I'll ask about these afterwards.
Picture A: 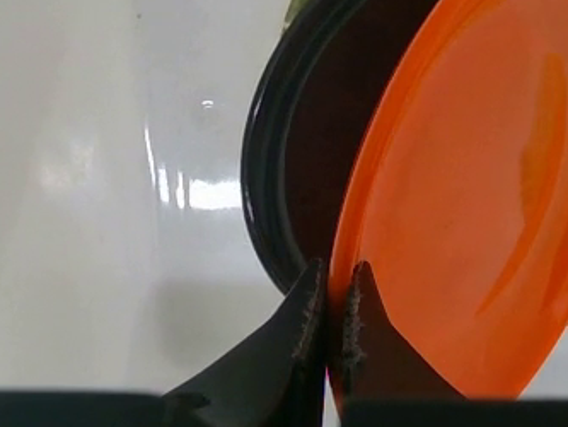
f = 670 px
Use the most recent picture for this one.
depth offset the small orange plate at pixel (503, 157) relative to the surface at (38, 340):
-10.6 cm
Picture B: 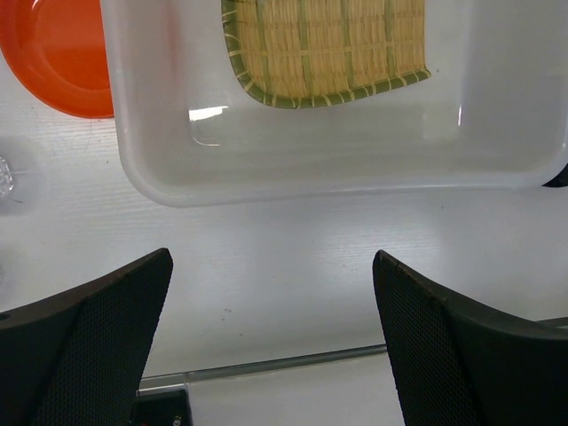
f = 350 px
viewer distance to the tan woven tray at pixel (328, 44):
36.6 cm
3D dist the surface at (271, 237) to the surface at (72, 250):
22.9 cm
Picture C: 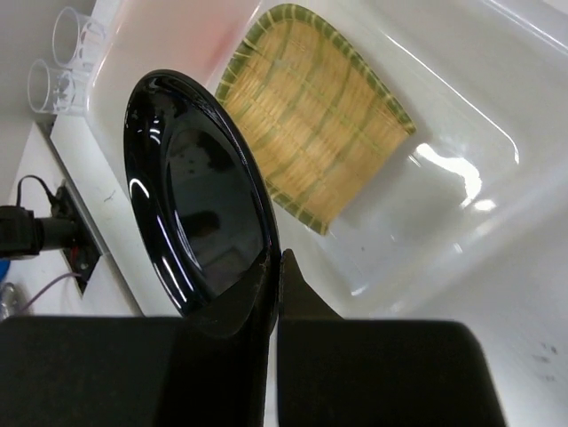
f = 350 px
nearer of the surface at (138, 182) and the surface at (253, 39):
the surface at (138, 182)
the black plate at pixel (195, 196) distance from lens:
19.6 cm
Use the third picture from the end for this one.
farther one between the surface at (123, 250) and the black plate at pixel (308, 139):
the surface at (123, 250)
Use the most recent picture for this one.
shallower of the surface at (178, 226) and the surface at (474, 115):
the surface at (178, 226)
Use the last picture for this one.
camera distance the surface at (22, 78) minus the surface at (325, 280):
33.4 cm
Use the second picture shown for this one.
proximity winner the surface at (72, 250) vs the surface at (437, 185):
the surface at (437, 185)
